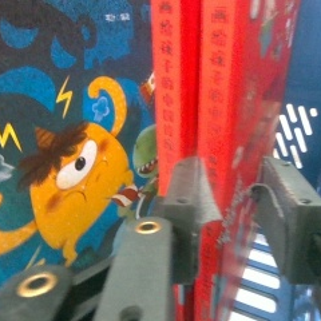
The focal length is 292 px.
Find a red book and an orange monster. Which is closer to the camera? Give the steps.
Red book: at (235, 101), depth ≈ 8.3 cm
Orange monster: at (35, 154), depth ≈ 14.8 cm
Comparison: 8.3 < 14.8
Closer: red book
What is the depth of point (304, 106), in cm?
26.6
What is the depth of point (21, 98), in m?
0.134
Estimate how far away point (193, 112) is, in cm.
8.8
